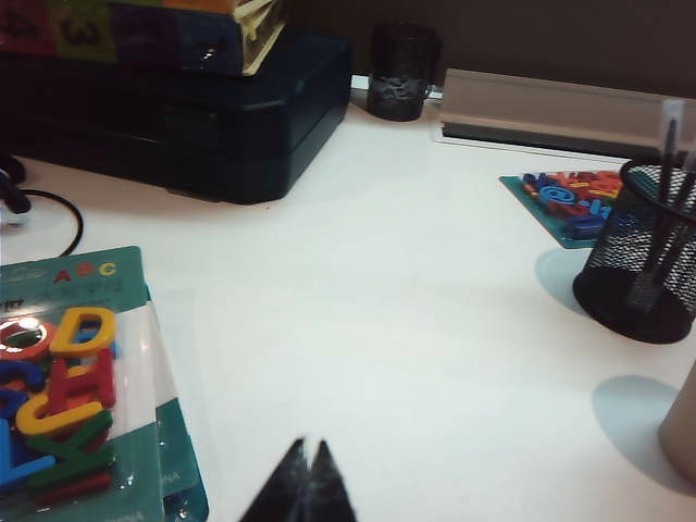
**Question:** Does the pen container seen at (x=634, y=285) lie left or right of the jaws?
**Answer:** Right

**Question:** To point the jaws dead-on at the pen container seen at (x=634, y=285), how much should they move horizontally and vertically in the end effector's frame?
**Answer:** Right 19.1 cm; down 9.4 cm

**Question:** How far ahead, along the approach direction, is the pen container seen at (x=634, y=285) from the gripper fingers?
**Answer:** 21.8 cm

